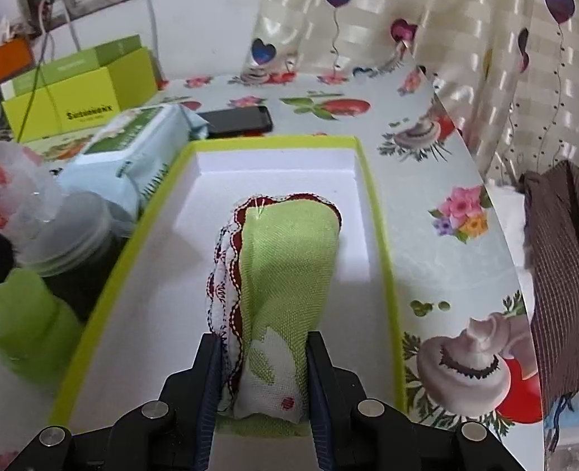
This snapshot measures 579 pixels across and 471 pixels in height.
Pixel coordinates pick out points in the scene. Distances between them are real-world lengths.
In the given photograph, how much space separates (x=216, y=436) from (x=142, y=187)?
7.00 inches

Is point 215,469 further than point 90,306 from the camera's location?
No

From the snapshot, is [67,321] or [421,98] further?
[421,98]

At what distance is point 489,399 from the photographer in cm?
14.3

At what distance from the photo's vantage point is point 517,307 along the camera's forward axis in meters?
0.167

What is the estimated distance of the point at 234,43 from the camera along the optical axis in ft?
1.774

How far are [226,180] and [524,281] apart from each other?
0.403 metres

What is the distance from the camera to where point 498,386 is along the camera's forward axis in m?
0.146

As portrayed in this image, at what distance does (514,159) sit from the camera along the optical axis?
21.66 inches

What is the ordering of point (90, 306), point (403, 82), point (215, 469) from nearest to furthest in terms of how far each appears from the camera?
point (215, 469)
point (90, 306)
point (403, 82)

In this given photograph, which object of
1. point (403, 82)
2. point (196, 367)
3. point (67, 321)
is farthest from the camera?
point (403, 82)

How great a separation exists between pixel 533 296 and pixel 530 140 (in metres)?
0.328

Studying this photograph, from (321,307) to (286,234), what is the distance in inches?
1.60

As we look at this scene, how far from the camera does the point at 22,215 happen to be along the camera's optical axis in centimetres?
9.4

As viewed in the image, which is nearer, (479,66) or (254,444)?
(254,444)

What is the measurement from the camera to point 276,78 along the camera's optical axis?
55.7cm

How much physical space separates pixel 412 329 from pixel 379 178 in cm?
15.8

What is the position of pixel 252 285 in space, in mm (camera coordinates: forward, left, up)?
(130, 14, -19)

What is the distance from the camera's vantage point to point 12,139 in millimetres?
514

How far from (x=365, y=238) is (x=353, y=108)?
26.0 centimetres

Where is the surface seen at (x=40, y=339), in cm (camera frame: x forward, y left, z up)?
(13.6, 12.6, -5.2)

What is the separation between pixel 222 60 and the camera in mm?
569

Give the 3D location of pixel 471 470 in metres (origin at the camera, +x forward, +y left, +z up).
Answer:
(0.053, -0.040, -0.048)
